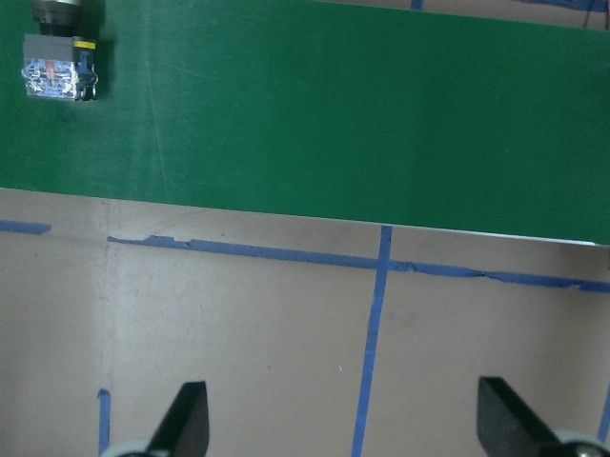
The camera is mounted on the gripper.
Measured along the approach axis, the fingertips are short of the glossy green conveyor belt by 16cm.
